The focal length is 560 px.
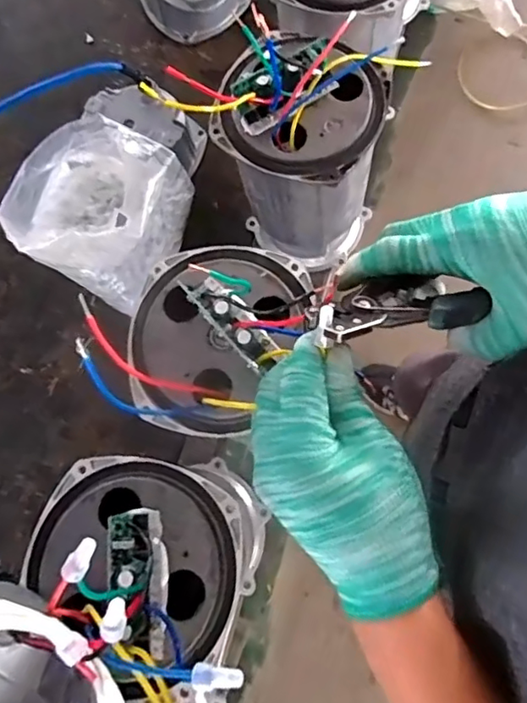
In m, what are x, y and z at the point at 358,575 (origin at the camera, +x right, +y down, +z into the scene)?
(0.049, 0.110, 0.302)

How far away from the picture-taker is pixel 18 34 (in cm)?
75.3

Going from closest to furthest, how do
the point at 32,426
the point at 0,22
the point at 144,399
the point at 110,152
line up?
the point at 144,399, the point at 110,152, the point at 32,426, the point at 0,22

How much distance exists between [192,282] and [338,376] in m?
0.138

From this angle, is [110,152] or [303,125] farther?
[110,152]

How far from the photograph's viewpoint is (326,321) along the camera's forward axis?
0.993 feet

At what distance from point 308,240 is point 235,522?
29.7 centimetres

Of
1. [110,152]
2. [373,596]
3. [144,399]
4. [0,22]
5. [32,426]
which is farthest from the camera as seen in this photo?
[0,22]

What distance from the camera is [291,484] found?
295mm

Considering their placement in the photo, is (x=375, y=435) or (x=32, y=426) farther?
(x=32, y=426)

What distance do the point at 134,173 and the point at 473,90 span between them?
1361mm

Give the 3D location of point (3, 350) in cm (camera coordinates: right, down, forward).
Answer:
(-29.5, -0.7, 65.5)

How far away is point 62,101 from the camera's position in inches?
26.92

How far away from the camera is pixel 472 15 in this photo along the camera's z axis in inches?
62.21

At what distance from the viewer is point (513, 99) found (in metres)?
1.541

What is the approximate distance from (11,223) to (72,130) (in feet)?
0.369

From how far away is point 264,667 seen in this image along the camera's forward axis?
1391 millimetres

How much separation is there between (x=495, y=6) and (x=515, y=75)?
20.8 centimetres

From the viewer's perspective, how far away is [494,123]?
1.552m

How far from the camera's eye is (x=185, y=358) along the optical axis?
15.54 inches

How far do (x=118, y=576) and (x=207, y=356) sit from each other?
14.1cm

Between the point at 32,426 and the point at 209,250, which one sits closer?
the point at 209,250

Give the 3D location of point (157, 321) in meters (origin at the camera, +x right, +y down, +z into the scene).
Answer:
(-0.074, -0.025, 0.399)
